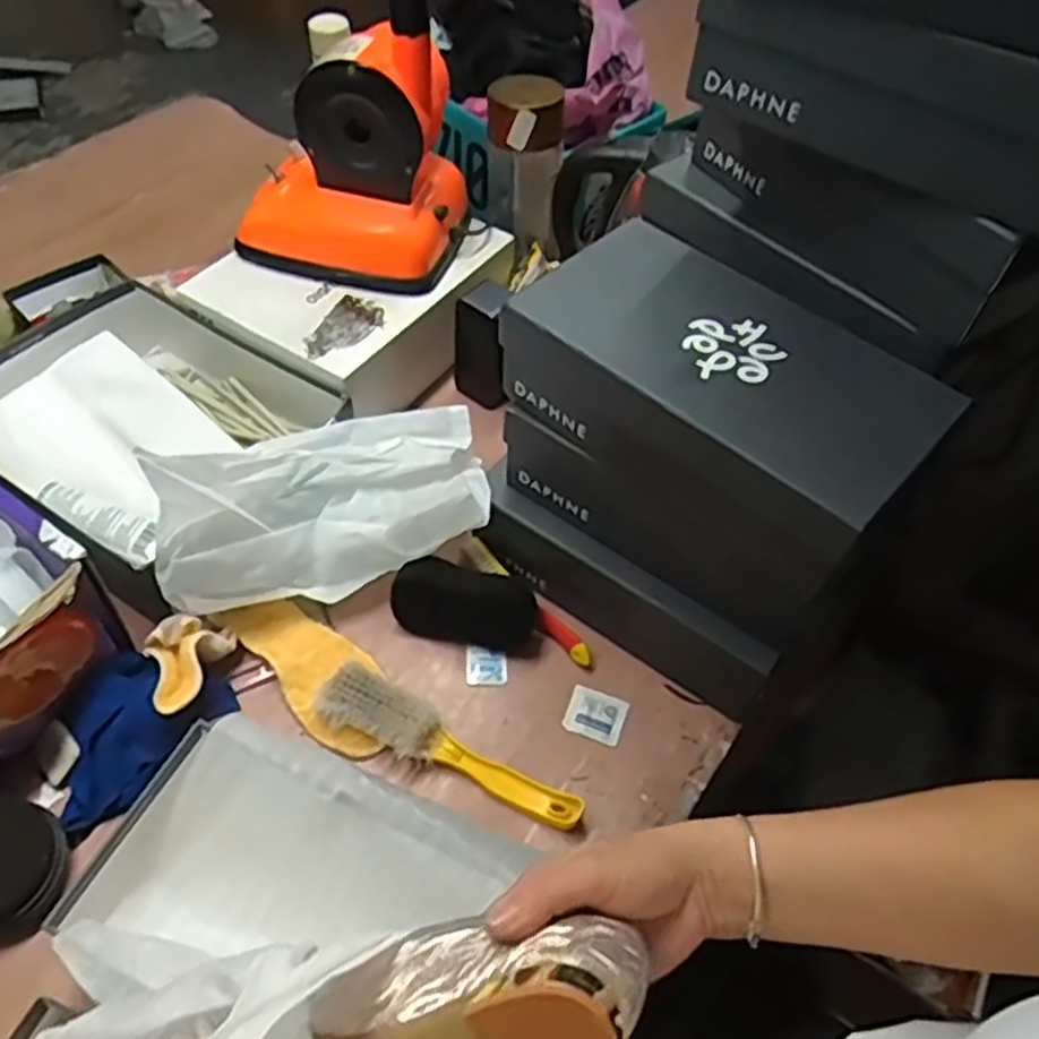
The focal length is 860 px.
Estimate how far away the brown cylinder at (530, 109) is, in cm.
92.5
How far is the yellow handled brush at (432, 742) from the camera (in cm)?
69.0
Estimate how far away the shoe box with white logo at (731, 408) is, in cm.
64.4
